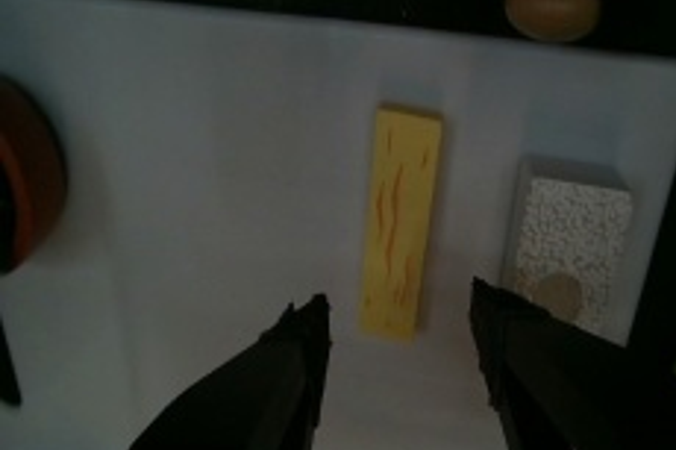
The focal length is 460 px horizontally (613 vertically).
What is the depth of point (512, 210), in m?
0.191
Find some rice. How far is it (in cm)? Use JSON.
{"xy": [568, 227], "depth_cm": 17.0}
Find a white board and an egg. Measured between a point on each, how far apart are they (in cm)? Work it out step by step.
White board: pixel (207, 145), depth ≈ 20.7 cm
Egg: pixel (404, 222), depth ≈ 19.3 cm
Offset in the image plane ≈ 9.2 cm
Depth offset = 20.7 − 19.3 = 1.4 cm
Straight-line distance = √(offset in the image plane² + depth offset²) = √(9.2² + 1.4²) = 9.3 cm
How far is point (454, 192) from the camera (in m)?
0.194
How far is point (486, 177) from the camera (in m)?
0.190
